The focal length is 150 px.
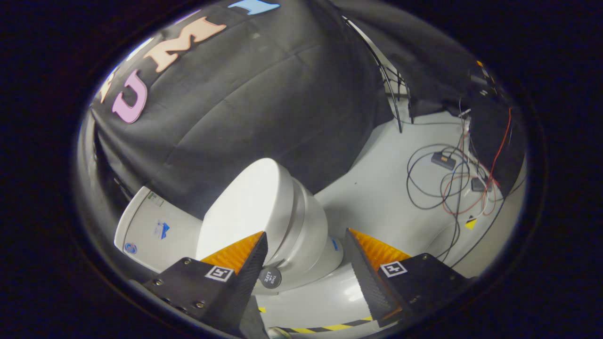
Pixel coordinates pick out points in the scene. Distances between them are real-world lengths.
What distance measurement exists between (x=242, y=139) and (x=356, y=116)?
0.582m

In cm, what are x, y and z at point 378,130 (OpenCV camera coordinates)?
(44.4, -30.8, 81.6)

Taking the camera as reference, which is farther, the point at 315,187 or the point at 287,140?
the point at 315,187

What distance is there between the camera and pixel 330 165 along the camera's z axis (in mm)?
838

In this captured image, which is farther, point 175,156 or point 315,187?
point 315,187

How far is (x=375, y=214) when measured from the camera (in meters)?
0.494

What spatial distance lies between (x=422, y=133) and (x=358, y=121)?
34.9 centimetres

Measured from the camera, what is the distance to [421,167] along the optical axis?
0.464 metres

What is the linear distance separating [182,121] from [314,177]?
2.556ft

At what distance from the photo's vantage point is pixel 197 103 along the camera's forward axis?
47.3 centimetres

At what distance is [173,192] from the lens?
0.687 m

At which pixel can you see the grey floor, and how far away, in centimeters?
(377, 189), 57.1 centimeters

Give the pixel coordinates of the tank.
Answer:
(151, 231)

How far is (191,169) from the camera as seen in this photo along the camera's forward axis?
65.1 centimetres

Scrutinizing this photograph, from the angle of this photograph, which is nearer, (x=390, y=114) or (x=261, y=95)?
(x=261, y=95)

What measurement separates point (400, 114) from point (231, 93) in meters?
0.943

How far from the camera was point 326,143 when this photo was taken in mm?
754

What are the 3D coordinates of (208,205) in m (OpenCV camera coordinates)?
(-0.604, 0.213, 0.827)

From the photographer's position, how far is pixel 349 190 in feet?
2.227
